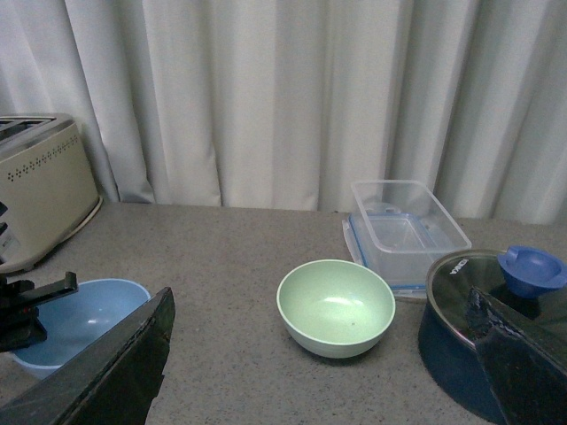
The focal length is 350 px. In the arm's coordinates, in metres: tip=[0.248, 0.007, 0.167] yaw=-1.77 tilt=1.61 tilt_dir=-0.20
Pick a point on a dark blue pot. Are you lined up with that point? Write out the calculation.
Dark blue pot: at (447, 355)
Spot straight below the gripper: below the image
Offset right in the image ≈ 0.144 m
Offset up in the image ≈ 0.159 m
Image right, in the arm's axes = (cos(yaw), sin(yaw)) = (cos(-1.77), sin(-1.77)) = (-0.198, -0.980)
Image up, in the arm's axes = (-sin(yaw), cos(yaw)) = (0.980, -0.198)
Move = offset right · image right + offset up · image up = 0.144 · (-0.198, -0.980) + 0.159 · (0.980, -0.198) = (0.127, -0.173) m
Target = tip + move = (0.248, 0.007) + (0.127, -0.173) = (0.375, -0.166) m
Length of the move = √(0.127² + (-0.173)²) = 0.215 m
Lined up (within 0.02 m)? 0.215 ≥ 0.02, so no
